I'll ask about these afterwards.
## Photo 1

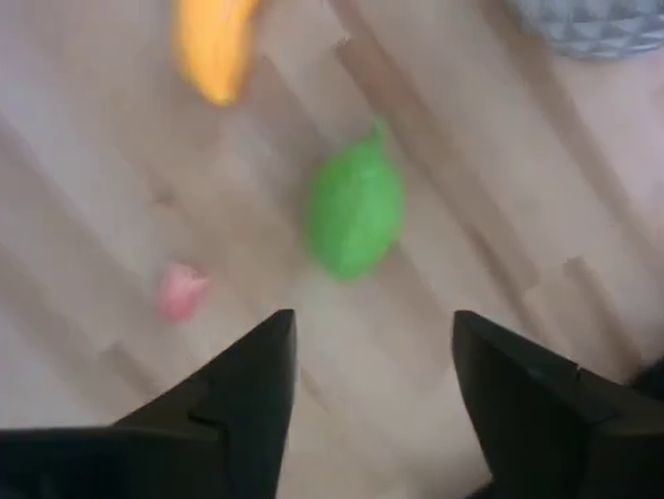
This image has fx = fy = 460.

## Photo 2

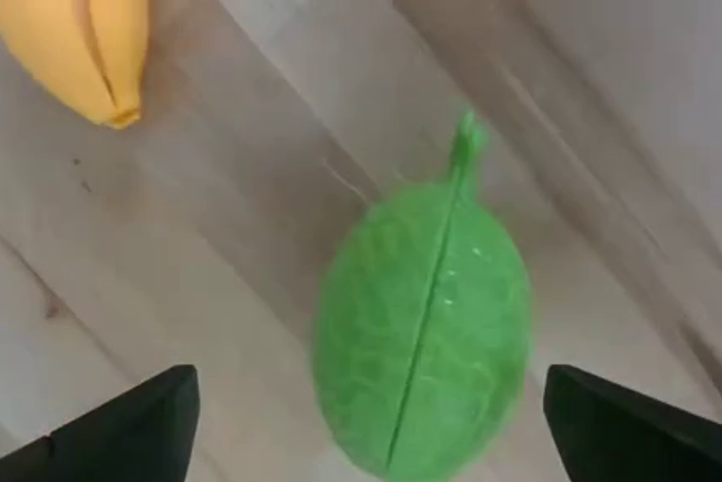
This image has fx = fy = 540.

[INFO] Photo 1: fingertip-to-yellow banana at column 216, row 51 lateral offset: left by 7 centimetres
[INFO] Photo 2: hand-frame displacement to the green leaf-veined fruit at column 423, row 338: right by 1 centimetre; up by 1 centimetre; forward by 0 centimetres
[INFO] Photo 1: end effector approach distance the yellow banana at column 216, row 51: 14 centimetres
